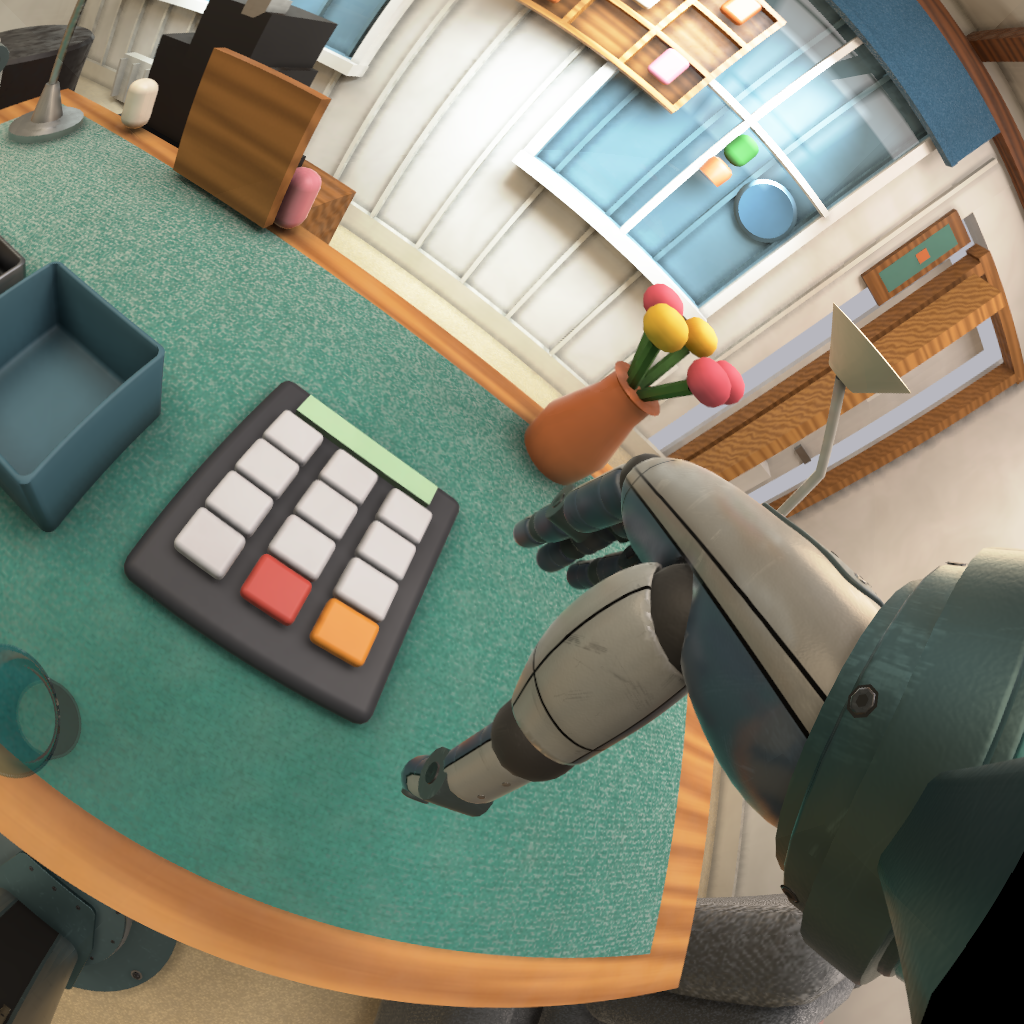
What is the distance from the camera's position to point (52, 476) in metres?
0.191

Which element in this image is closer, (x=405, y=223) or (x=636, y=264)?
(x=636, y=264)

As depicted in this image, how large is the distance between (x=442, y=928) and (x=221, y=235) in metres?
0.763

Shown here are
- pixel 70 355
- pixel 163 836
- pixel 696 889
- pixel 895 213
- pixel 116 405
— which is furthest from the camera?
pixel 895 213

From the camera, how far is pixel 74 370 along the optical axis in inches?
10.31

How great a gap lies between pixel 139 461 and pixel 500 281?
2.001 meters

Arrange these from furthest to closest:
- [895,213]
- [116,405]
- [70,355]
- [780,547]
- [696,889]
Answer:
[895,213]
[696,889]
[70,355]
[116,405]
[780,547]

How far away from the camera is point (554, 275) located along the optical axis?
1.898 meters

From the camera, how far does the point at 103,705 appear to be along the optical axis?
20.2 cm

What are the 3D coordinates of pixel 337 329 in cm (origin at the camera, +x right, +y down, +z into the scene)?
(-20.2, -21.1, 48.0)

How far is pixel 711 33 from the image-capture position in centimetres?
88.2

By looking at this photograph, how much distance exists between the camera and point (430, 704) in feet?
1.187

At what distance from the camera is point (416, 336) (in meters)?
0.560

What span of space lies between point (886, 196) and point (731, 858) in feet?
9.502

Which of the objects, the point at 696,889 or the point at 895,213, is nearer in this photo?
the point at 696,889

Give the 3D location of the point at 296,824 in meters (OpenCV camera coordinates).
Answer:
(-0.152, 0.221, 0.250)

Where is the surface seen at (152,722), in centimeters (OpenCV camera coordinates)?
(-24.1, 14.1, 22.1)

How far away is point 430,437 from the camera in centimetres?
49.8

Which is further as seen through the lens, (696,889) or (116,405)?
(696,889)

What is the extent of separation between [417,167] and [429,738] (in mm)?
2172

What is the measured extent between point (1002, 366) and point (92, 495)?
3.168 metres

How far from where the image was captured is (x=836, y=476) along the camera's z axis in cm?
213.5

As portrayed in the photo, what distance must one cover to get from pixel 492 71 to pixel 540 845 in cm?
226.6
